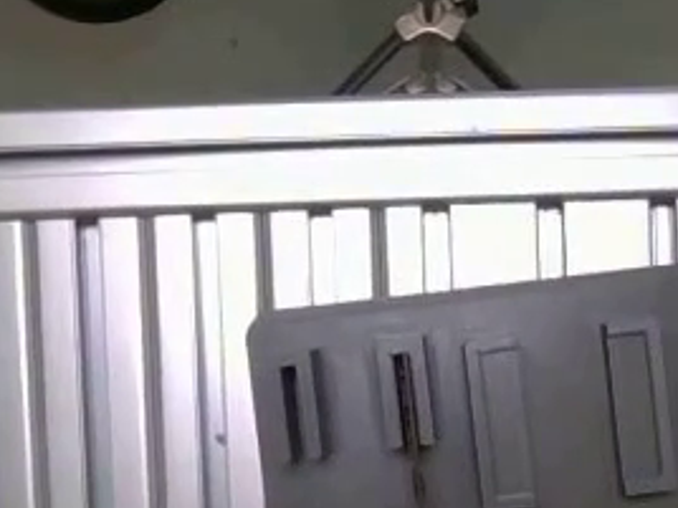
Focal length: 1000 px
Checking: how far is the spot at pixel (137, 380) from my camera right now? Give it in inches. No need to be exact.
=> Around 14 in.
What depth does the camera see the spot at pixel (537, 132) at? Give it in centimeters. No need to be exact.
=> Around 35 cm.
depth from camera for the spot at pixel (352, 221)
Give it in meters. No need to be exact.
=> Approximately 0.35 m.
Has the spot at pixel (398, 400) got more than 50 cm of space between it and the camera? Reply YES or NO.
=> NO
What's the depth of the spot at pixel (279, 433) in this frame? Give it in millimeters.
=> Somewhere near 321 mm.
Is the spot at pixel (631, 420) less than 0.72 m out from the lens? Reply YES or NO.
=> YES
